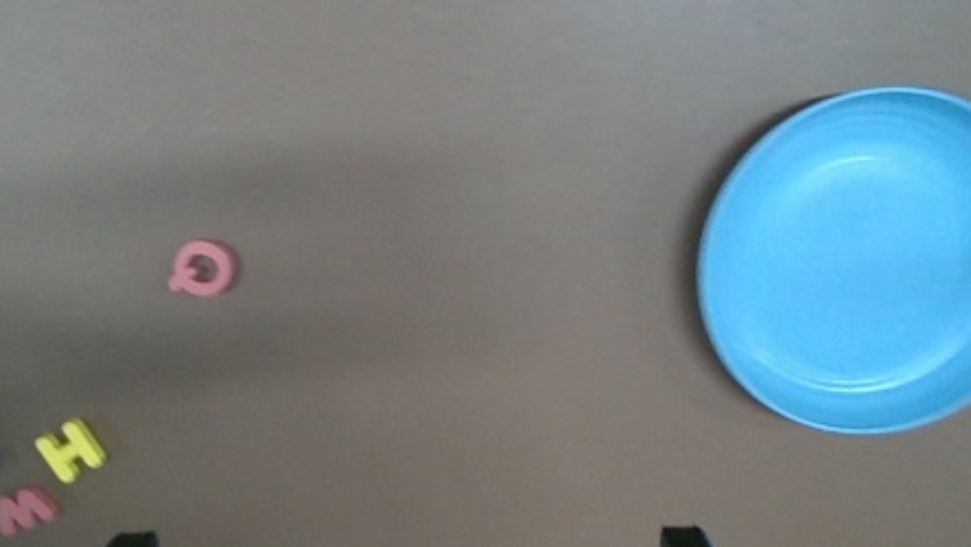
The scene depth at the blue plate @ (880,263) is 48.2 cm.
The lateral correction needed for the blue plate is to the right.
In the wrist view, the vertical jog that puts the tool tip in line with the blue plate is 0.5 cm up.
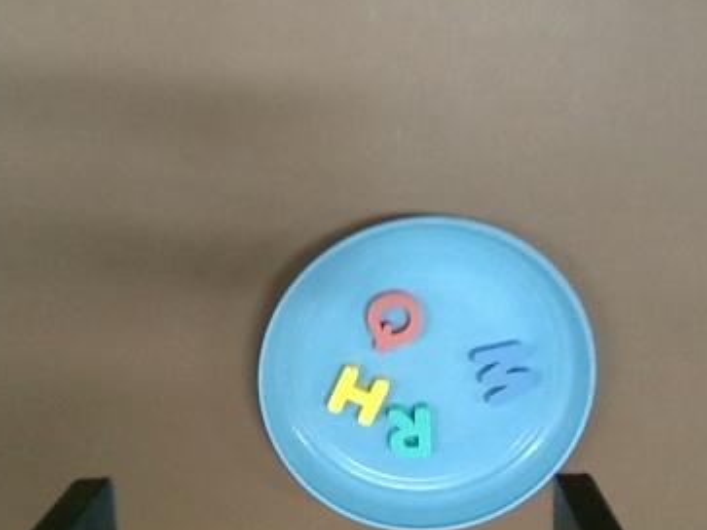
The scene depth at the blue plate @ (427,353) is 45.5 cm.
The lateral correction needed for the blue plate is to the right.
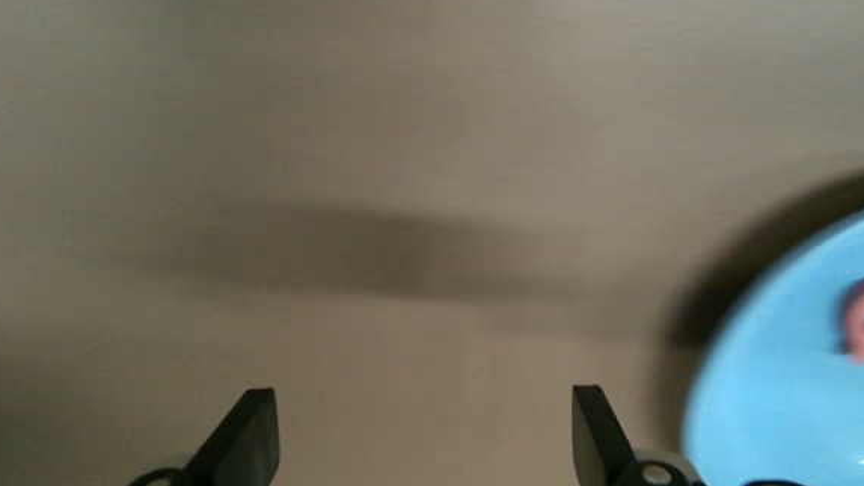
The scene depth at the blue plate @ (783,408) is 24.5 cm.
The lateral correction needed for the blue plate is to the right.
